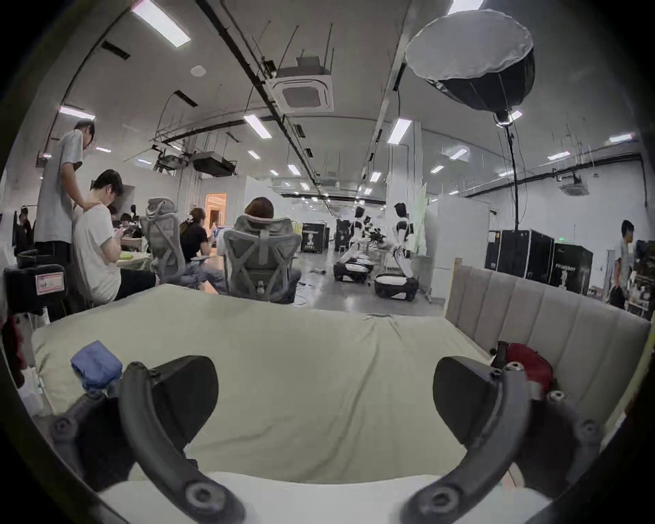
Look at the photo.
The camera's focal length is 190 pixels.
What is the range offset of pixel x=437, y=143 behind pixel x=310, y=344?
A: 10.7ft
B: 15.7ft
B
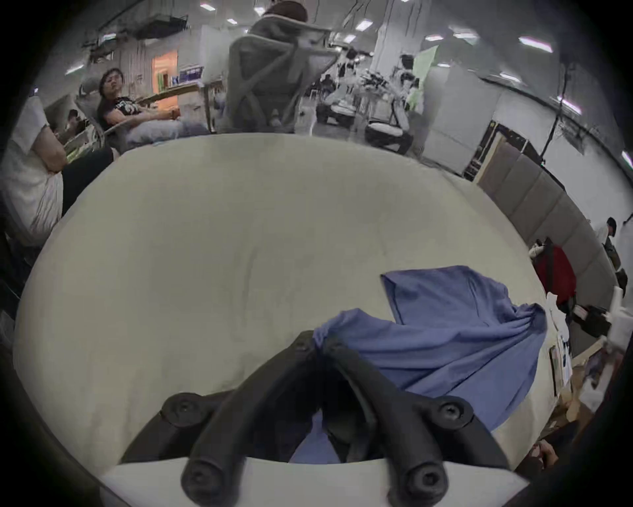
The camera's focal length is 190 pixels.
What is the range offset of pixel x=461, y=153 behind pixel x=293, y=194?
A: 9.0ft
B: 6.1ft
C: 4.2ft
B
